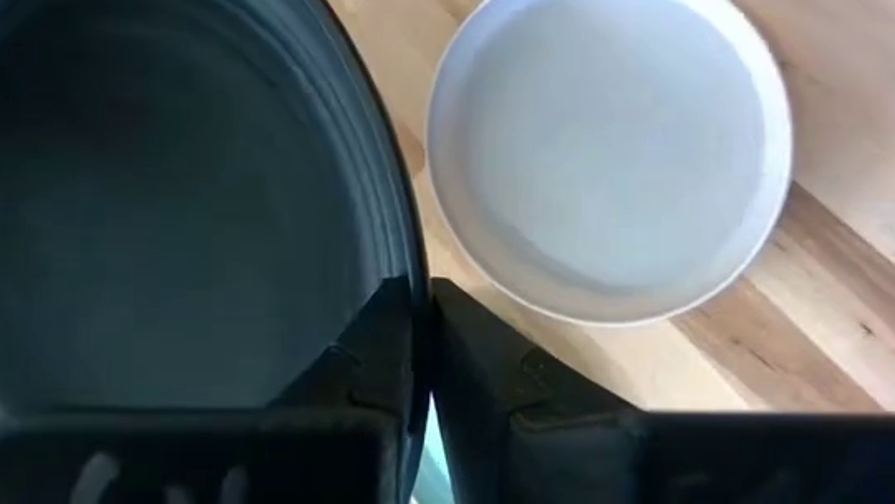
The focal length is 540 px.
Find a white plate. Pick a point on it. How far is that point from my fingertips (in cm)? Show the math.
Where the fingertips would meet: pixel (424, 304), depth ≈ 11.0 cm
White plate: pixel (609, 125), depth ≈ 27.8 cm
Forward = object depth - fingertip depth = 27.8 - 11.0 = 16.8 cm
Right of the fingertips ≈ 11.1 cm
Down from the fingertips ≈ -6.3 cm
Straight-line distance = √(forward² + right² + down²) = √(16.8² + 11.1² + (-6.3)²) = 21.1 cm
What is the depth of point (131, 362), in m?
0.16
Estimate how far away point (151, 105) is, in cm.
14.8
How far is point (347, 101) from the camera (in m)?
0.10
